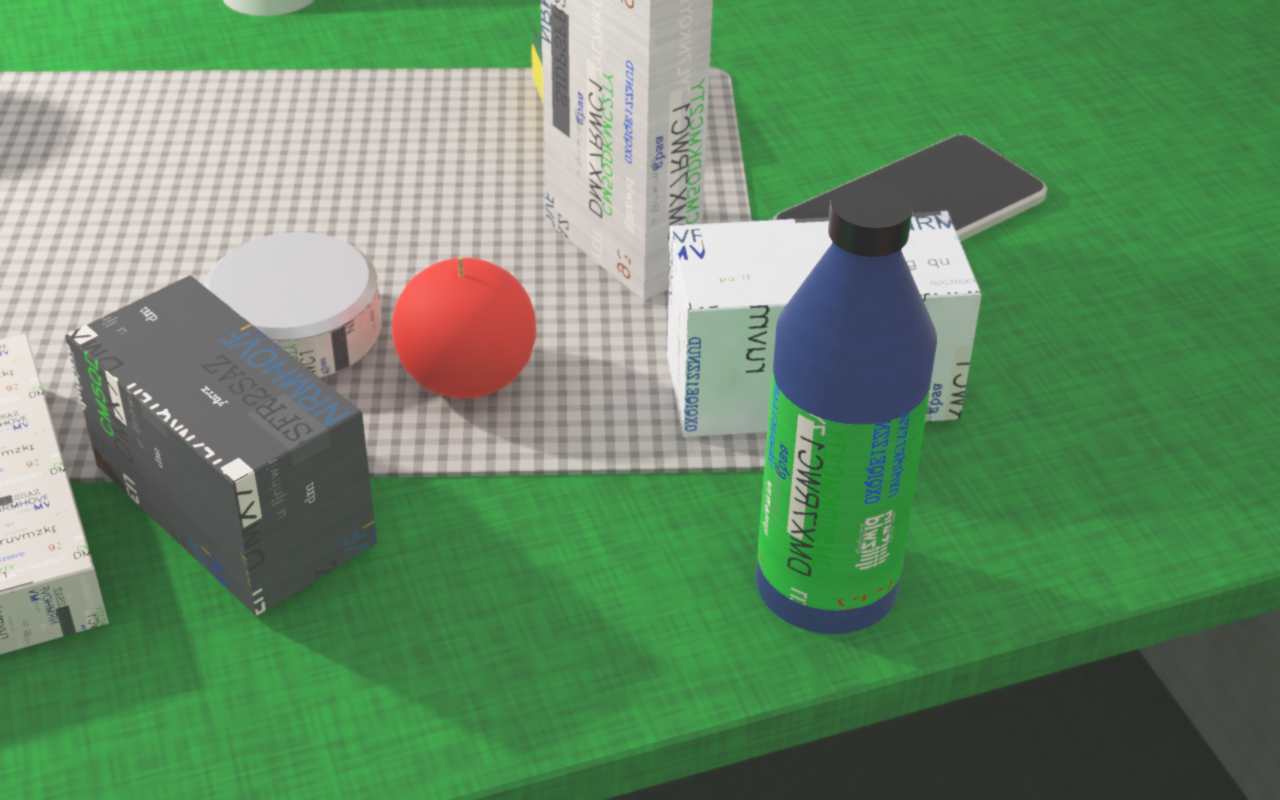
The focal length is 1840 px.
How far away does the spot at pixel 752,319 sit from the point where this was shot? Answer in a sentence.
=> The estimated depth of the spot at pixel 752,319 from the camera is 82.4 centimeters.
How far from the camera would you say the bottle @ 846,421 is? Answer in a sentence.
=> The bottle @ 846,421 is at a depth of 70.0 centimeters.
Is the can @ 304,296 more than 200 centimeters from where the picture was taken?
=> no
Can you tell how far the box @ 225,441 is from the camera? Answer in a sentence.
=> The estimated depth of the box @ 225,441 from the camera is 74.4 centimeters.
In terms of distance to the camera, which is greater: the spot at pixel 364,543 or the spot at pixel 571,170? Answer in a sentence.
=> In terms of distance to the camera, between the spot at pixel 364,543 and the spot at pixel 571,170 the larger belongs to the spot at pixel 571,170.
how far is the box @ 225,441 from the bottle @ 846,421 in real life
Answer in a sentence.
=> The estimated distance from the box @ 225,441 to the bottle @ 846,421 is 25.0 centimeters.
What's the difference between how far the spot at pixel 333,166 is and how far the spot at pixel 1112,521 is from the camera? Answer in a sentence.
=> The depth of the spot at pixel 333,166 exceeds that of the spot at pixel 1112,521 by 20.1 centimeters.
